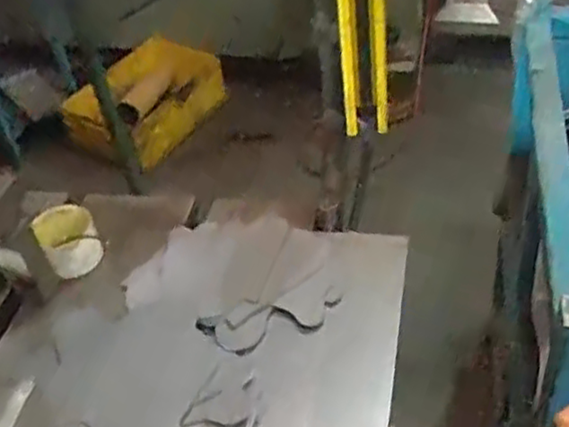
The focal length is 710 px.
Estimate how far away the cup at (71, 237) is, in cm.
77.2
